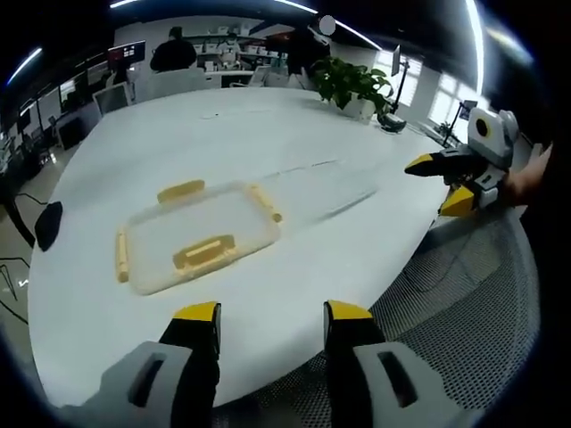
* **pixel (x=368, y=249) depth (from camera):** 9 inches
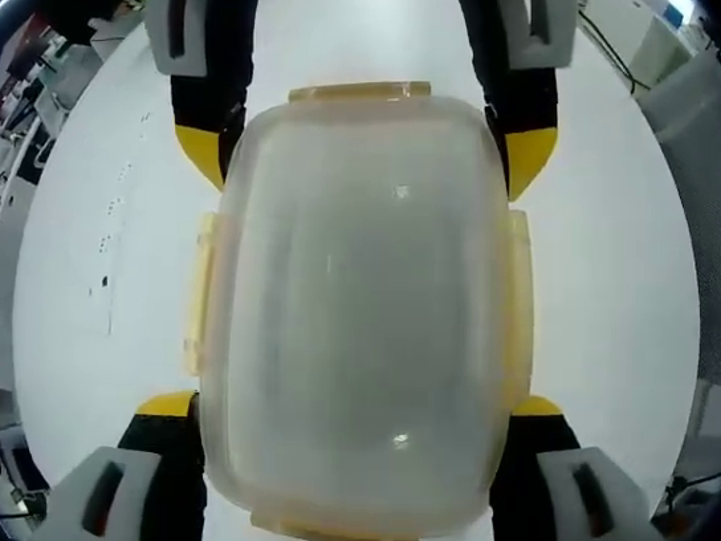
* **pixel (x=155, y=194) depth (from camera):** 8 inches
